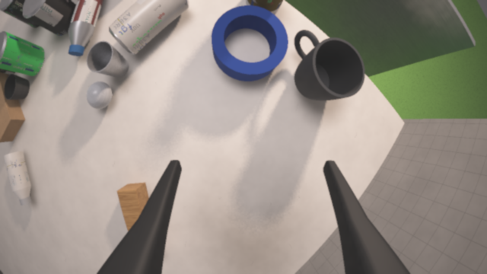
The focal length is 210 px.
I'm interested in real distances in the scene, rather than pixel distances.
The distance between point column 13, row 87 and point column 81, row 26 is 24.4 centimetres.
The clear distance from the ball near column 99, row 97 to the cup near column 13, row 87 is 20.3 centimetres.
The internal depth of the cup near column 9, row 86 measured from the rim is 4.2 centimetres.
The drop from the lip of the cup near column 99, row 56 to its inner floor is 6.7 centimetres.
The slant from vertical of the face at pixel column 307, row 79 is 1 degree.
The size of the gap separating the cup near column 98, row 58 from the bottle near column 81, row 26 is 5.9 centimetres.
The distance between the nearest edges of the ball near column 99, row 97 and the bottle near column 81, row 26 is 6.8 centimetres.
